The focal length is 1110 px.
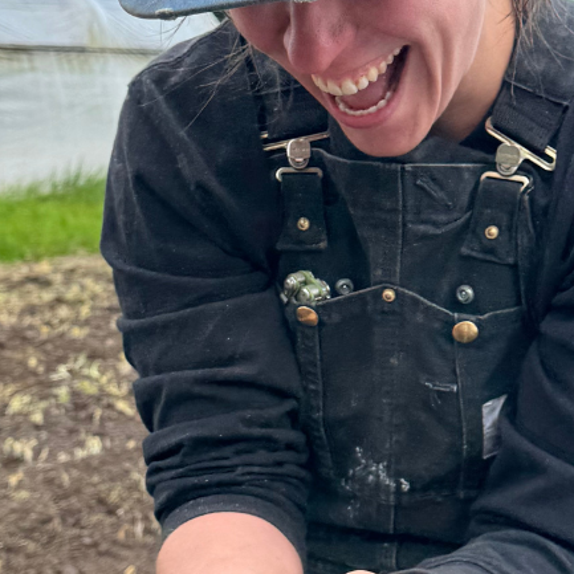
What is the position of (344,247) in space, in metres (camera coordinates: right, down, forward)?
(0.08, -0.06, 1.58)

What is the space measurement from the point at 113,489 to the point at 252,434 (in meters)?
2.65

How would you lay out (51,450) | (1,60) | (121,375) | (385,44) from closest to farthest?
(385,44) → (51,450) → (121,375) → (1,60)

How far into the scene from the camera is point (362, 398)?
5.23 ft

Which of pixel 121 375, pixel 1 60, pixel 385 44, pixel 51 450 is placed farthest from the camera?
pixel 1 60

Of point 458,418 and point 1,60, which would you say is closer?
point 458,418

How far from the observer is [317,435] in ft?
5.40

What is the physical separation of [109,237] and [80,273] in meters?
5.97

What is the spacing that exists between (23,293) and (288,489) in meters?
5.70

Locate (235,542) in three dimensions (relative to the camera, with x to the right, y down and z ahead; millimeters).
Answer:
(-70, 350, 1524)

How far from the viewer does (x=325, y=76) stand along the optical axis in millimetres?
1290

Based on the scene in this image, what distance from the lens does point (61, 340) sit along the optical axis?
6.01m

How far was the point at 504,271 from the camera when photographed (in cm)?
150

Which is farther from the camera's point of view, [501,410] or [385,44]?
[501,410]

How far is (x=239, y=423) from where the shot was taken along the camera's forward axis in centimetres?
159

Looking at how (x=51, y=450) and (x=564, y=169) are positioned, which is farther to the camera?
(x=51, y=450)

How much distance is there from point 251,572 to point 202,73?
70 cm

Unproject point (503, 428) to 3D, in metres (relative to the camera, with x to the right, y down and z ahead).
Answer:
(0.29, 0.19, 1.50)

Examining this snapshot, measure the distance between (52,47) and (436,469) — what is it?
10034mm

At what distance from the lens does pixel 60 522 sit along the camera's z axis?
12.6 ft

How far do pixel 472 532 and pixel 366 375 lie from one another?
26 cm

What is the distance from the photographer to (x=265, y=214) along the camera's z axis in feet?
5.26

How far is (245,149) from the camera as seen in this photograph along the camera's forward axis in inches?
61.9
